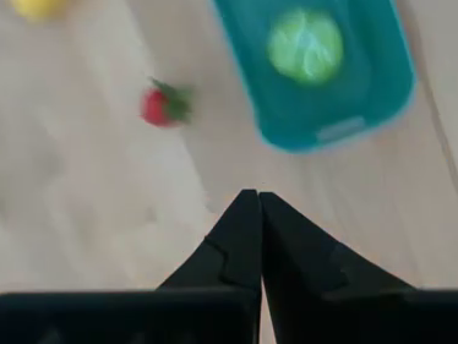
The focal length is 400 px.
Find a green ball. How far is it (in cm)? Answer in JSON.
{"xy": [305, 37], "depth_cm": 25.8}
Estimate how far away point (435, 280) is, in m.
0.318
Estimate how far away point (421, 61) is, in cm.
29.3
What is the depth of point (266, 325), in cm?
33.9
